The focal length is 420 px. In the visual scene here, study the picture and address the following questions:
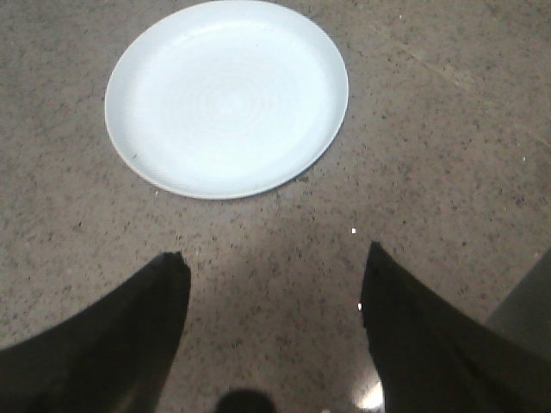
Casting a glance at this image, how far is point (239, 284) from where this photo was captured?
0.907 feet

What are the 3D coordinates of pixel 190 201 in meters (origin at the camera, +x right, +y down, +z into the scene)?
(-0.062, 0.010, 0.304)

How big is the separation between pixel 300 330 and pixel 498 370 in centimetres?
20.5

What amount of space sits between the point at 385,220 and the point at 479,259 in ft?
0.21

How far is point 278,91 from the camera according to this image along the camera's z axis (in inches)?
13.16

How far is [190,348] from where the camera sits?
26.2 centimetres

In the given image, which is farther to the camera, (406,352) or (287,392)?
(287,392)

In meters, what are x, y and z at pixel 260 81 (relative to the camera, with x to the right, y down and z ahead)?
(-0.013, -0.085, 0.340)

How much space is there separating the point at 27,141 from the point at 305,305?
25.0 cm

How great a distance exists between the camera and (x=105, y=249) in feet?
0.96

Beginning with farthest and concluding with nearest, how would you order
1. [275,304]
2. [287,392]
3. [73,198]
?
[73,198]
[275,304]
[287,392]

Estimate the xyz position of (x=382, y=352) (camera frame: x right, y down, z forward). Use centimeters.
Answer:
(2.6, 4.0, 10.4)

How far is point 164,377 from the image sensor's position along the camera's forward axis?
0.10 metres

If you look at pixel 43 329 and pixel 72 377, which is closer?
pixel 72 377

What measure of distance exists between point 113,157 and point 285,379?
0.20 m

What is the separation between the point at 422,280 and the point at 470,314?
3.3cm

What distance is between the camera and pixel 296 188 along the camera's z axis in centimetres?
30.2

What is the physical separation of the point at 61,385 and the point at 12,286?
0.885 ft

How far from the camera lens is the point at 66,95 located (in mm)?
352

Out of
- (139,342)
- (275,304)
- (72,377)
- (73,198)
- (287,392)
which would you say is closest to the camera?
(72,377)

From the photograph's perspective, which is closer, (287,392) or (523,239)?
(287,392)

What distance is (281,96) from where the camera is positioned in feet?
1.09

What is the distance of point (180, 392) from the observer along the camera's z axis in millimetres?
253
